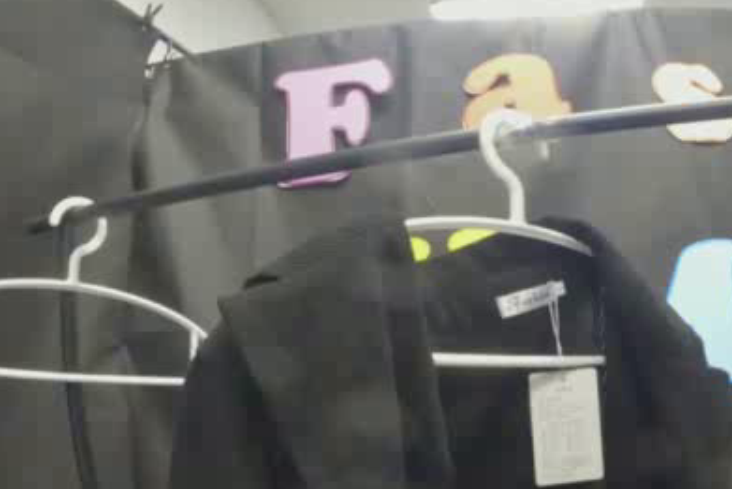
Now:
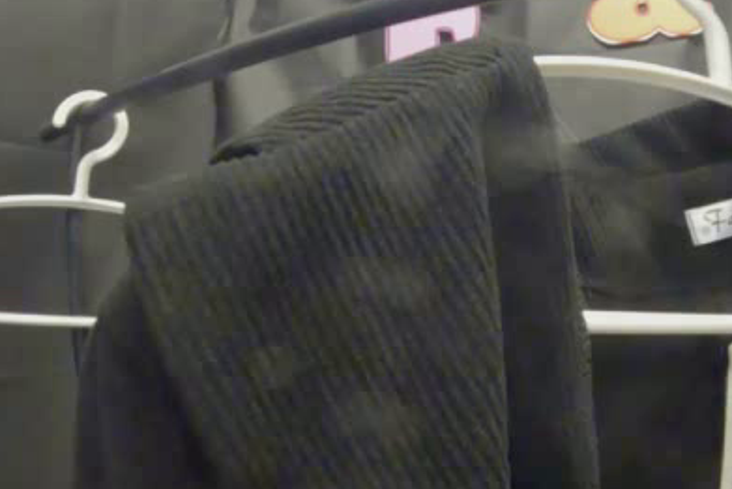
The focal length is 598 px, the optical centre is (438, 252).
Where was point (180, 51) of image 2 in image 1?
[110, 145]
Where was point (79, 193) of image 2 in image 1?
[72, 279]
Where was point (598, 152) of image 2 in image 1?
[442, 263]
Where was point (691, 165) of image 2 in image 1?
[500, 270]
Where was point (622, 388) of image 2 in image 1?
[461, 399]
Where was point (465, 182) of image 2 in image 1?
[373, 304]
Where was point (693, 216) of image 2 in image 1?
[501, 301]
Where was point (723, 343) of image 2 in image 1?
[525, 373]
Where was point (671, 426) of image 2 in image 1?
[496, 425]
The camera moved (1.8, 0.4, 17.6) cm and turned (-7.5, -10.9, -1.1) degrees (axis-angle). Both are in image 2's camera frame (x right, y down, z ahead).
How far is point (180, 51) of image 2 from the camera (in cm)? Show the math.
Same point in image 1: (110, 145)
Lens distortion: too large to triangulate
Estimated depth ~ 116.5 cm
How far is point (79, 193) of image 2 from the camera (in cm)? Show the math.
Same point in image 1: (72, 279)
Lens distortion: too large to triangulate
Estimated depth ~ 41.1 cm
